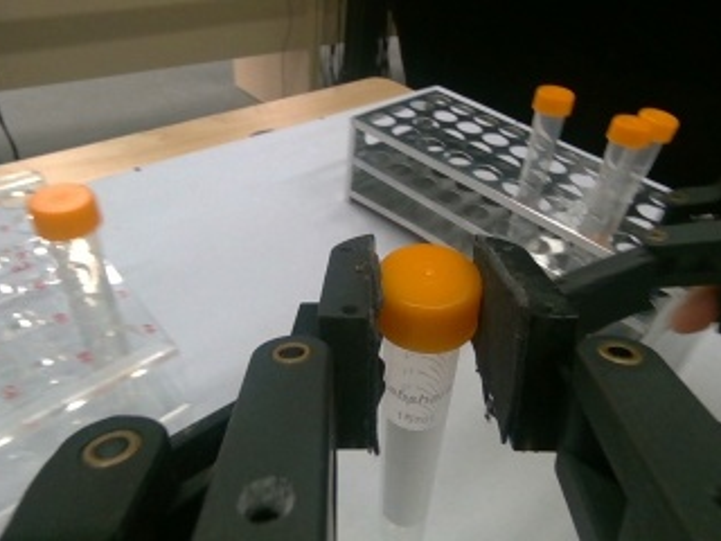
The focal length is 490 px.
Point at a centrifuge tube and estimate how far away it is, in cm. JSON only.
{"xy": [64, 208], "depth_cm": 16.1}
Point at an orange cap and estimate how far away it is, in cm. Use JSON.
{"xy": [429, 276], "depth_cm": 9.9}
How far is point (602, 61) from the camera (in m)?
1.021
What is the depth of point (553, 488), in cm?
23.5
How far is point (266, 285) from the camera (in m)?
0.319
